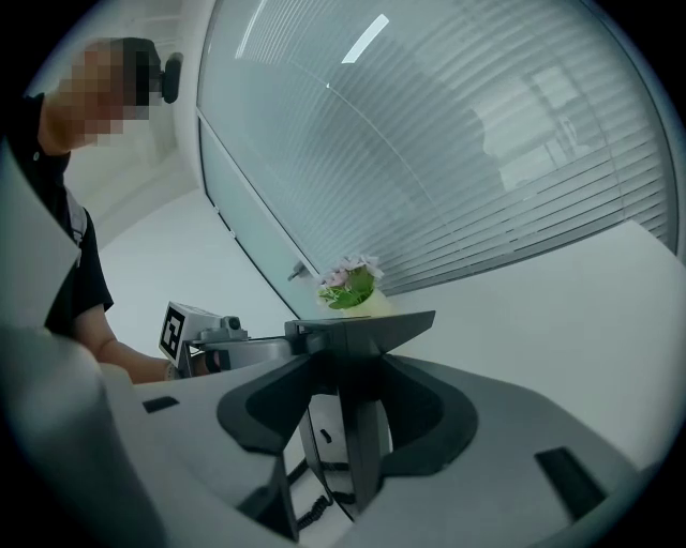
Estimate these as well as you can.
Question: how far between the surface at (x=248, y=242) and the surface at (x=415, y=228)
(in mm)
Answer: Roughly 1250 mm in a straight line.

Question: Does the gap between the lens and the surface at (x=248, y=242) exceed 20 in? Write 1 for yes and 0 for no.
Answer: 1

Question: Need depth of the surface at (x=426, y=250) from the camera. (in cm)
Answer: Roughly 37.9 cm from the viewpoint.

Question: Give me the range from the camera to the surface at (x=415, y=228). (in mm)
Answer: Somewhere near 365 mm.

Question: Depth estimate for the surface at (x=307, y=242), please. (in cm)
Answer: Roughly 65.8 cm.

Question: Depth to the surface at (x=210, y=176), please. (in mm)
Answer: About 969 mm from the camera.

